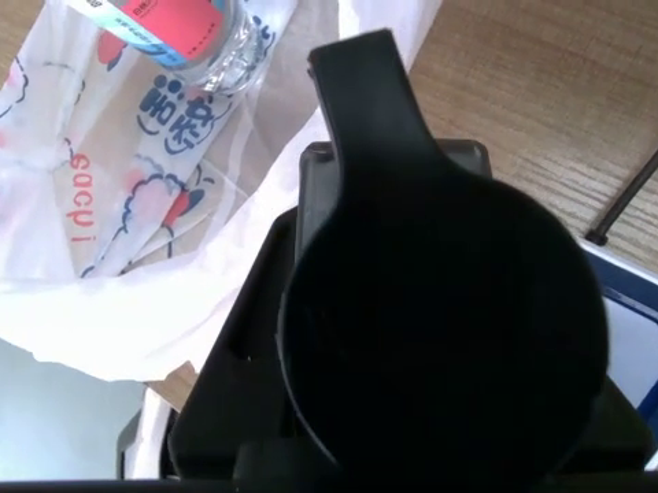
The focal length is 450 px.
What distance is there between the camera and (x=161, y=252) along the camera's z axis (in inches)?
11.66

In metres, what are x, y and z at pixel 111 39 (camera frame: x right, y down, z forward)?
(-0.140, -0.135, 0.287)

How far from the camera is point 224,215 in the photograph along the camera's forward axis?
0.930ft

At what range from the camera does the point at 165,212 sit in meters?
0.298

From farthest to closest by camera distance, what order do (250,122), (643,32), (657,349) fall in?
(250,122)
(643,32)
(657,349)

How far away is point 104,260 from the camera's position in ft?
0.987

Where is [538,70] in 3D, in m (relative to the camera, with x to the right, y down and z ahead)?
(0.105, -0.088, 0.220)

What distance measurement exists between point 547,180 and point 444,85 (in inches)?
2.85

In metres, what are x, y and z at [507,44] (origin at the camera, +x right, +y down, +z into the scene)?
(0.092, -0.104, 0.225)

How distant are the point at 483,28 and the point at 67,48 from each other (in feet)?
0.821

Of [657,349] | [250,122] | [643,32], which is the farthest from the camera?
[250,122]

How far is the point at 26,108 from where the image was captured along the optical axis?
0.280 meters

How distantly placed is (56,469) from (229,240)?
4.886ft

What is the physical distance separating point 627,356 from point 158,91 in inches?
12.01

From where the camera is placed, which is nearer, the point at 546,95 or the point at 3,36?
the point at 546,95

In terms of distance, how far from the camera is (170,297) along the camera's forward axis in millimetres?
213

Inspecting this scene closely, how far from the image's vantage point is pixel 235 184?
283 mm

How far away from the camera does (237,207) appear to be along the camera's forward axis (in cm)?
28.1

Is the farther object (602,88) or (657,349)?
(602,88)

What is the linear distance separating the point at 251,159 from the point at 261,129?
2.0 centimetres

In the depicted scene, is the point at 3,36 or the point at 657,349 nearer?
the point at 657,349

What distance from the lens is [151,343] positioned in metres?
0.243

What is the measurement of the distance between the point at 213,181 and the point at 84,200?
0.303ft
